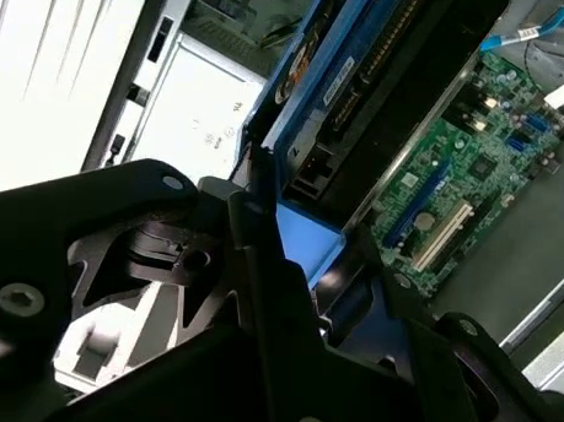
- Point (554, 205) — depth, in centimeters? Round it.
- Close to 43 cm.
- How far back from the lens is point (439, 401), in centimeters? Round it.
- Roughly 8 cm.
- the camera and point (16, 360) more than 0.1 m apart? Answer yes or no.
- no
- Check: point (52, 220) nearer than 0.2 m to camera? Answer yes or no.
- yes
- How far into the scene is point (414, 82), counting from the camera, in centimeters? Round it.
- About 14 cm.
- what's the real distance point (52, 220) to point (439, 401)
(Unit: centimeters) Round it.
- About 7 cm.
